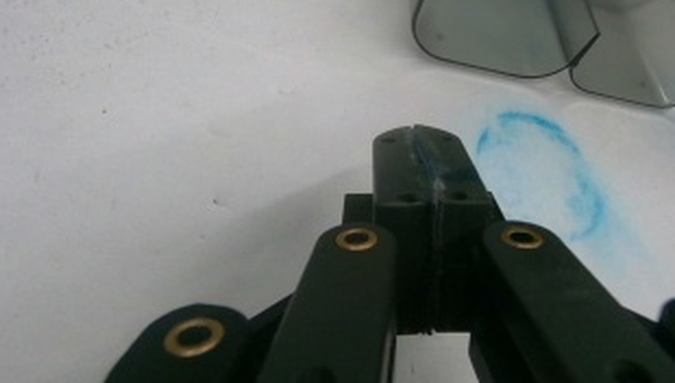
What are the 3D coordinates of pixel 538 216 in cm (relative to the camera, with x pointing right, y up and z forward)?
(6.1, -0.8, 13.8)

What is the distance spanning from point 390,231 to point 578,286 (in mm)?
32

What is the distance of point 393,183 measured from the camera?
0.292 feet

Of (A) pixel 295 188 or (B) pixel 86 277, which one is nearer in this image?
(B) pixel 86 277

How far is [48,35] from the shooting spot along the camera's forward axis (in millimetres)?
134

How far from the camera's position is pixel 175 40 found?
14.3cm

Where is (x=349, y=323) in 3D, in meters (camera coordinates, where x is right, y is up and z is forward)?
(0.002, -0.017, 0.059)

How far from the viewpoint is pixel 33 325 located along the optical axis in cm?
9.8

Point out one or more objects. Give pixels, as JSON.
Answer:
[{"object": "divided box", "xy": [604, 11]}]

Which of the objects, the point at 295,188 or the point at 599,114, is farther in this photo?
the point at 599,114

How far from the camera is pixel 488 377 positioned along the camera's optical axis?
0.075 metres

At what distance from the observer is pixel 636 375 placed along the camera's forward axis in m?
0.049

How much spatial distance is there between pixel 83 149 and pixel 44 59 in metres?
0.030

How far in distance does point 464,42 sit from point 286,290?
105 millimetres

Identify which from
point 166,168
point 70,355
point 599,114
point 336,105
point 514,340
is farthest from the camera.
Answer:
point 599,114

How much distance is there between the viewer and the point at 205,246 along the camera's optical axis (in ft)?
0.369

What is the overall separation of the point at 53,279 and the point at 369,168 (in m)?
0.078

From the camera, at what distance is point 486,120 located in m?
0.153
